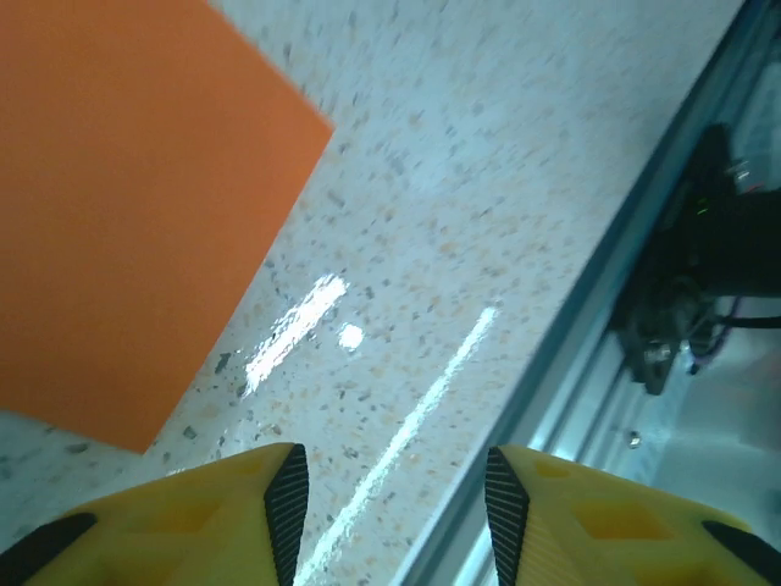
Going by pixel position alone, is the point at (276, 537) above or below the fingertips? below
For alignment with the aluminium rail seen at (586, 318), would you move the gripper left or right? right
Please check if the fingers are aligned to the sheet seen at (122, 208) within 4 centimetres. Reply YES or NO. NO
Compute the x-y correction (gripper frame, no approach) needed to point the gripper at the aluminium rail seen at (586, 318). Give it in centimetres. 9.4 right and 4.5 down
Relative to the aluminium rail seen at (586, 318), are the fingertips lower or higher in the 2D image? lower
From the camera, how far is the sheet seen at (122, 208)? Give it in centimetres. 10.1
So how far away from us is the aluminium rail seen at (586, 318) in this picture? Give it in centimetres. 23.5
